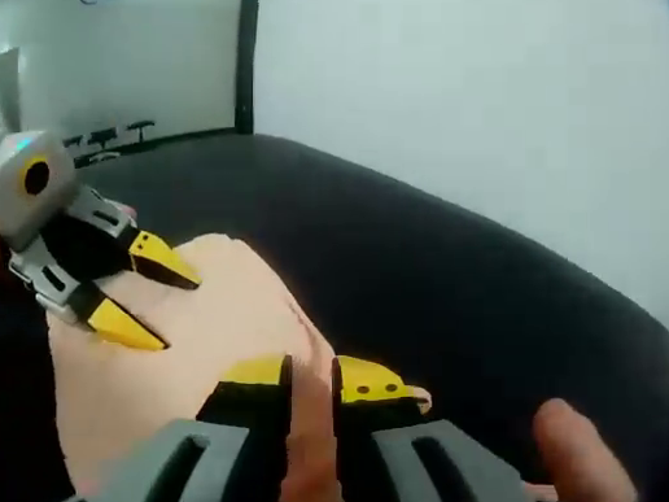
(1) Which one is closer to the lens, the point at (170, 156) or the table at pixel (447, 270), in this image?
Solution: the table at pixel (447, 270)
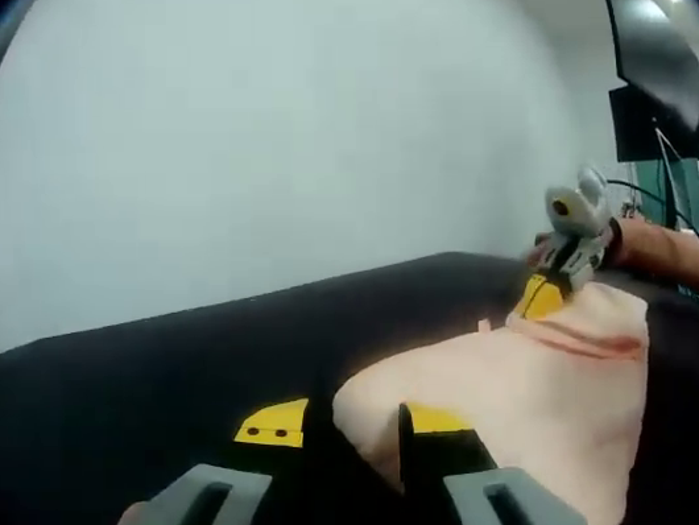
(2) Which one is closer to the lens, the point at (323, 257) or the plain pale wall at pixel (264, 147), in this image?
Solution: the plain pale wall at pixel (264, 147)
